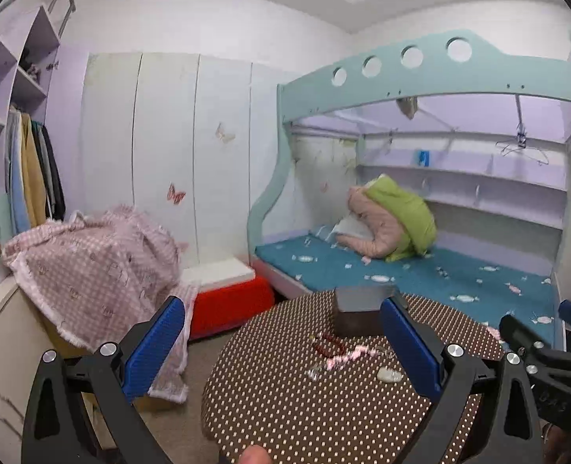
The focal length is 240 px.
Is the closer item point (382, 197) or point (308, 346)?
point (308, 346)

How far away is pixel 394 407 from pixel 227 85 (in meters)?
1.79

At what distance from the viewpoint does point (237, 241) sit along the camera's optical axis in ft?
5.62

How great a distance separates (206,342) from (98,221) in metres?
0.94

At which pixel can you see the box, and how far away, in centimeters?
(362, 312), 41.5 centimeters

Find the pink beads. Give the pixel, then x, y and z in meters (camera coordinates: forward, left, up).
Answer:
(346, 357), at (0.371, -0.106, -0.218)

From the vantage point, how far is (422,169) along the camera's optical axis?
1.67m

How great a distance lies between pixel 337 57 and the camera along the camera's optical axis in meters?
1.86

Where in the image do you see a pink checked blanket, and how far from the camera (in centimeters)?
(97,268), 59.1 centimeters

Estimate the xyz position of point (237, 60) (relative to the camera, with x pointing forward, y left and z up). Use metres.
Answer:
(1.385, 0.339, 1.216)

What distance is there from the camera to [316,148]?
1.92 m

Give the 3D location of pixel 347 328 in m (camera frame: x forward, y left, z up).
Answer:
(0.426, -0.118, -0.184)

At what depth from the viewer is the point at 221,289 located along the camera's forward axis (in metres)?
1.35

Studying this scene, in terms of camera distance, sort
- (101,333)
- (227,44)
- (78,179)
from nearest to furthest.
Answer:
1. (101,333)
2. (78,179)
3. (227,44)

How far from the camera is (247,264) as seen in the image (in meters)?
1.80

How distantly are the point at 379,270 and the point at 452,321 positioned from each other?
0.95m

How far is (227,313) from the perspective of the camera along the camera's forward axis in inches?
53.81

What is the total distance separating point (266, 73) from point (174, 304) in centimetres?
188.2

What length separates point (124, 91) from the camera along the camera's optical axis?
103.9 cm

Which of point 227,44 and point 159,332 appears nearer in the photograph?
point 159,332
